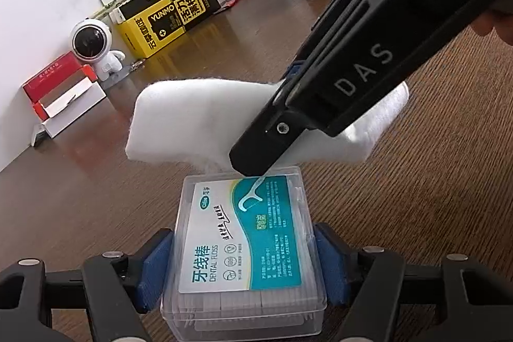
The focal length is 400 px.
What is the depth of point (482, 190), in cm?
15.4
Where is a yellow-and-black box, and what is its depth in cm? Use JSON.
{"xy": [175, 3], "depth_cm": 76.2}
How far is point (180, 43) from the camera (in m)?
0.720
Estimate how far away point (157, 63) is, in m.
0.667
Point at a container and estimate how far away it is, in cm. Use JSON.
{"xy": [244, 271], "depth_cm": 12.4}
